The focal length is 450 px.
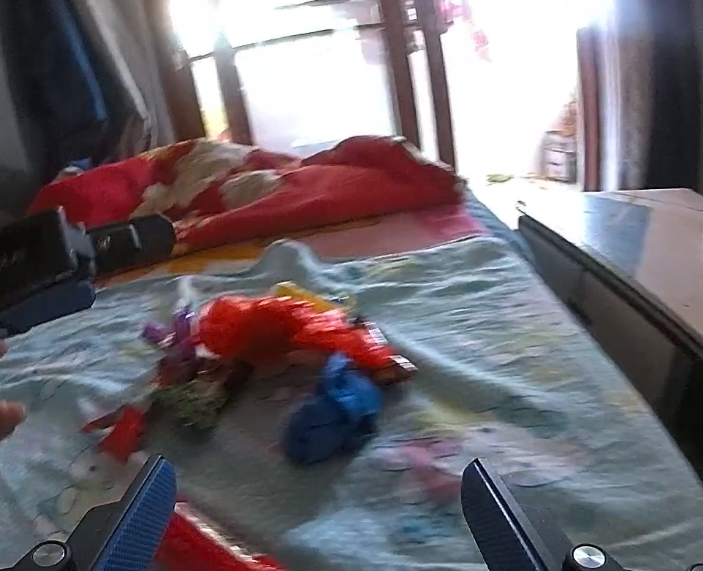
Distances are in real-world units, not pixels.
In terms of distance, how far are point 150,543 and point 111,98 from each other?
1.427 m

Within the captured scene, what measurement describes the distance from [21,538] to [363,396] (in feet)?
0.801

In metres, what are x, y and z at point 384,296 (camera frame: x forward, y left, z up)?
(0.408, -0.029, -0.010)

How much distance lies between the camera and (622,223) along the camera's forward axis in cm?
90.2

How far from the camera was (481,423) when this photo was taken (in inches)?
10.02

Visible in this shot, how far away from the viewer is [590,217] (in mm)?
955

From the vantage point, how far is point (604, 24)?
1.387 metres

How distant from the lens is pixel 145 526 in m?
0.083

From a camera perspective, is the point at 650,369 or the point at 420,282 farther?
the point at 650,369

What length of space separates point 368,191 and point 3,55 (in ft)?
4.442

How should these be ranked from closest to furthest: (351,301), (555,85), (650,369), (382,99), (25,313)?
(25,313) < (351,301) < (650,369) < (382,99) < (555,85)

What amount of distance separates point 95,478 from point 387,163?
1.848 feet

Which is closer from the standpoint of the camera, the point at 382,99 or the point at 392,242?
the point at 392,242

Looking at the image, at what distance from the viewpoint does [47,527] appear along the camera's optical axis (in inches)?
8.04

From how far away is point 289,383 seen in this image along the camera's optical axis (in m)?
0.315

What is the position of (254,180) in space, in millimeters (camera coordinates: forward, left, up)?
(700, 153, 172)

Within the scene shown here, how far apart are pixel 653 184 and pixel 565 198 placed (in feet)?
2.752

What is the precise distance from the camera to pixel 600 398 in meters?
0.254

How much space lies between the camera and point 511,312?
1.193 ft

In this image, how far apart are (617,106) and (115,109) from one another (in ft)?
5.995

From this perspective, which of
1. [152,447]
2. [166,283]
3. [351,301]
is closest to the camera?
[152,447]

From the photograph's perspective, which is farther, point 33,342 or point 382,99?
point 382,99

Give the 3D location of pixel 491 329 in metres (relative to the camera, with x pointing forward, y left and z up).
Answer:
(0.346, -0.112, -0.033)
